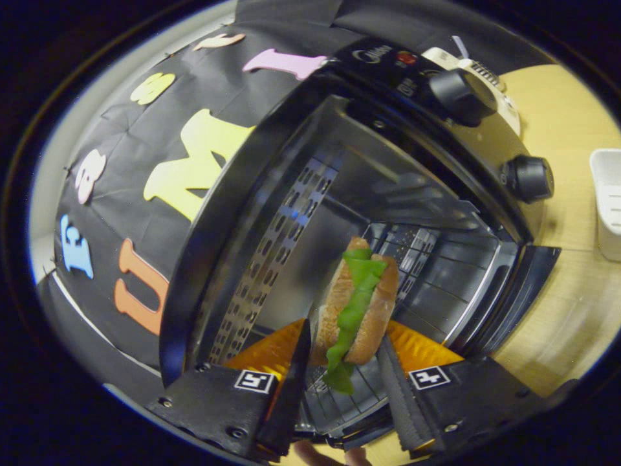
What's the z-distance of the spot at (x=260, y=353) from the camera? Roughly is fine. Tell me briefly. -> Close to 8 cm.
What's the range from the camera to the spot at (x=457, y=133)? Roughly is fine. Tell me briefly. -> Around 6 cm.
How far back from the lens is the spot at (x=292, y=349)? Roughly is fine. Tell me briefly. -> Approximately 9 cm.
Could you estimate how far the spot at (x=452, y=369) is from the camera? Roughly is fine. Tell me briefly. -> Approximately 4 cm.
